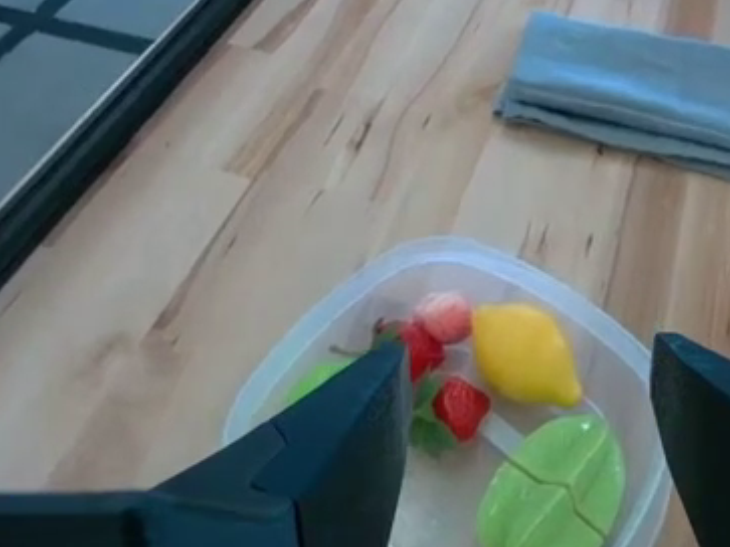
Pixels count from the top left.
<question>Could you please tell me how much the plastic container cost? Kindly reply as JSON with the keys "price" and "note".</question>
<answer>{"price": null, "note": "I'm afraid the price of the container can't be told from the photo."}</answer>
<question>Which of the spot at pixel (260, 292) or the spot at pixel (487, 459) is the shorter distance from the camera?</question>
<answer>the spot at pixel (487, 459)</answer>
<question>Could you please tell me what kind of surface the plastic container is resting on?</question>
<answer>A light wooden surface</answer>
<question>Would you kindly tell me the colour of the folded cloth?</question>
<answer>Greyish blue</answer>
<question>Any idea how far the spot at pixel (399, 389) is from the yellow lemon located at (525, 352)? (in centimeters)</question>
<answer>20.6 centimeters</answer>
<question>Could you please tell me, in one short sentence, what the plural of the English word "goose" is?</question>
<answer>The plural of "goose" is "geese".</answer>
